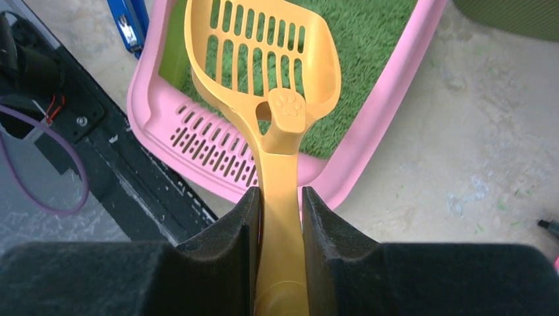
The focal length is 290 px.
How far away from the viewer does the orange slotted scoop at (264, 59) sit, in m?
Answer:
0.183 metres
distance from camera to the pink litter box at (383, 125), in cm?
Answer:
29.3 centimetres
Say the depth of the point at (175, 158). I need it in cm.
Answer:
31.4 centimetres
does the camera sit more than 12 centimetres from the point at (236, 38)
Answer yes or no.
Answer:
Yes
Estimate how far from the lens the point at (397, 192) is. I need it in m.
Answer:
0.379 metres
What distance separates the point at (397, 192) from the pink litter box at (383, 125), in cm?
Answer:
12.5 centimetres
